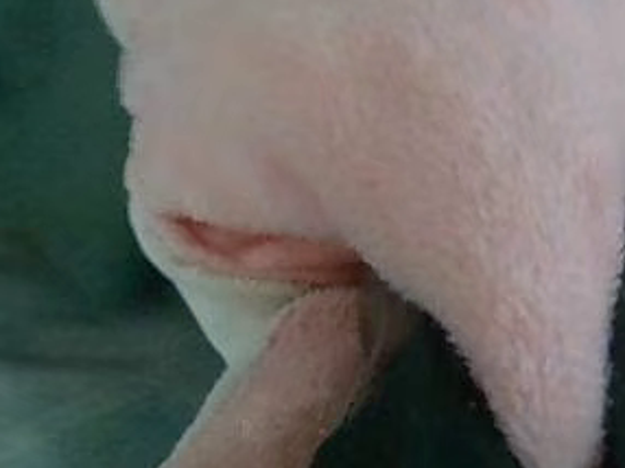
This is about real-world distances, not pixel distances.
[request] What distance separates the spot at pixel (396, 160) from the spot at pixel (101, 394)? A rough figure will do.
[reply] 99 cm.
[request] What distance separates the spot at pixel (189, 272) from the spot at pixel (296, 270)? A rough figure will do.
[reply] 2 cm.
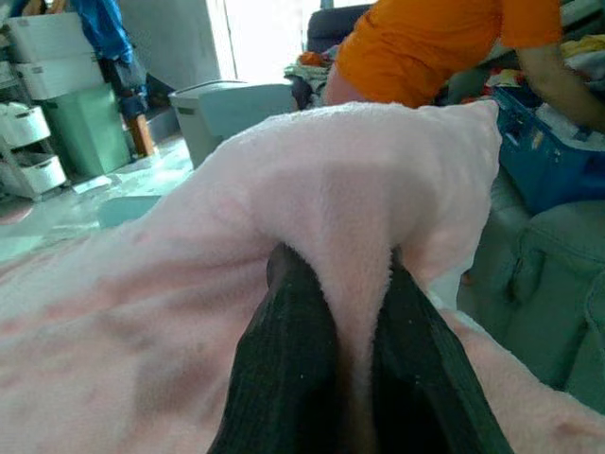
[request] What distance separates the spot at pixel (267, 253) from the spot at pixel (328, 219)? A rough figure will do.
[reply] 3 cm.
[request] What distance separates the spot at pixel (494, 395) from the spot at pixel (462, 26)? A rough figure will do.
[reply] 95 cm.
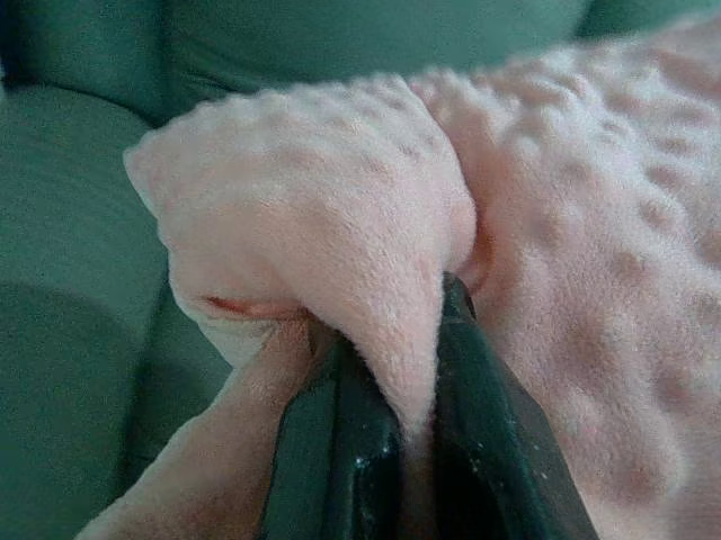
[request] What distance separates the spot at pixel (83, 174) from the spot at pixel (701, 196)? A rough figure will do.
[reply] 47 cm.
[request] What distance separates the spot at pixel (252, 222) from the spot at pixel (482, 115)? A rough figure will do.
[reply] 8 cm.
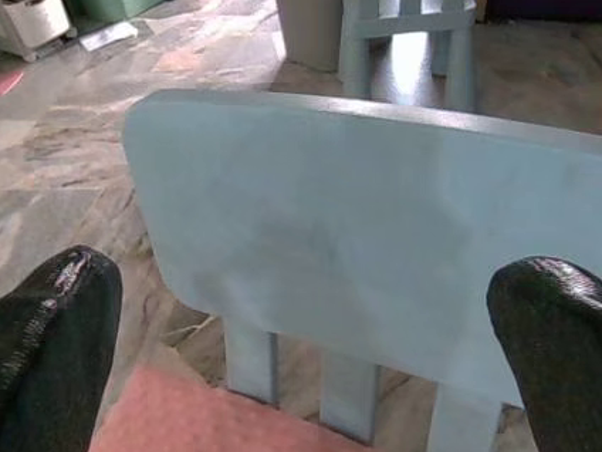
[request] What distance separates the spot at pixel (511, 184) from the spot at pixel (48, 279)? A rough figure will do.
[reply] 25 cm.
[request] What distance separates the spot at pixel (232, 100) from the spot at pixel (60, 259)? A rough figure will do.
[reply] 27 cm.
